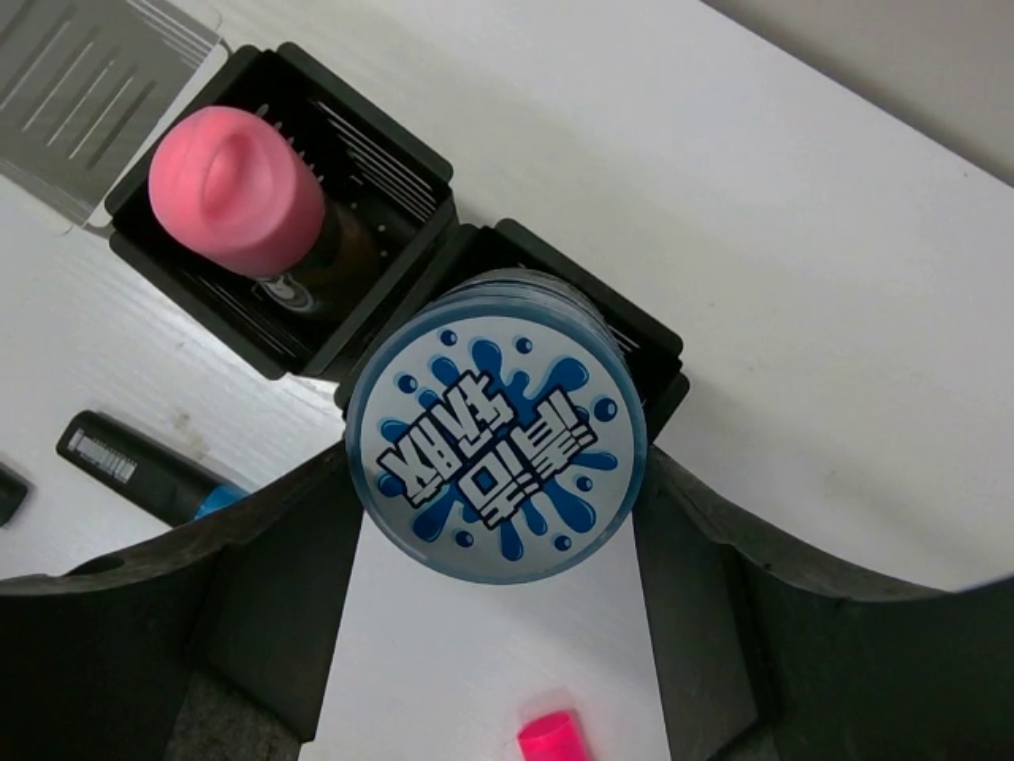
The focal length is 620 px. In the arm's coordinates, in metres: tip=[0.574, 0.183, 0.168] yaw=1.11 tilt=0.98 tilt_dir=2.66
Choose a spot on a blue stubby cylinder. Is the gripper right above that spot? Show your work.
Blue stubby cylinder: pixel (495, 425)
Where the gripper would land: (496, 455)
Error right in the image ≈ 0.000 m
Error up in the image ≈ 0.007 m
Image right, in the arm's axes = (cos(yaw), sin(yaw)) = (cos(1.11), sin(1.11)) = (0.445, 0.896)
Image up, in the arm's axes = (-sin(yaw), cos(yaw)) = (-0.896, 0.445)
Move = error right × image right + error up × image up = 0.000 × (0.445, 0.896) + 0.007 × (-0.896, 0.445) = (-0.006, 0.003) m
New position = tip + move = (0.574, 0.183) + (-0.006, 0.003) = (0.568, 0.186) m
Length of the move = √((-0.006)² + 0.003²) = 0.007 m
Lined up (within 0.02 m)? 0.007 < 0.02, so yes
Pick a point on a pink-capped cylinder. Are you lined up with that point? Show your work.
Pink-capped cylinder: pixel (235, 187)
Where the gripper would land: (496, 455)
Error right in the image ≈ -0.071 m
Error up in the image ≈ 0.071 m
Image right, in the arm's axes = (cos(yaw), sin(yaw)) = (cos(1.11), sin(1.11)) = (0.445, 0.896)
Image up, in the arm's axes = (-sin(yaw), cos(yaw)) = (-0.896, 0.445)
Move = error right × image right + error up × image up = -0.071 × (0.445, 0.896) + 0.071 × (-0.896, 0.445) = (-0.095, -0.032) m
New position = tip + move = (0.574, 0.183) + (-0.095, -0.032) = (0.479, 0.151) m
Length of the move = √((-0.095)² + (-0.032)²) = 0.100 m
Lined up (within 0.02 m)? 0.100 ≥ 0.02, so no
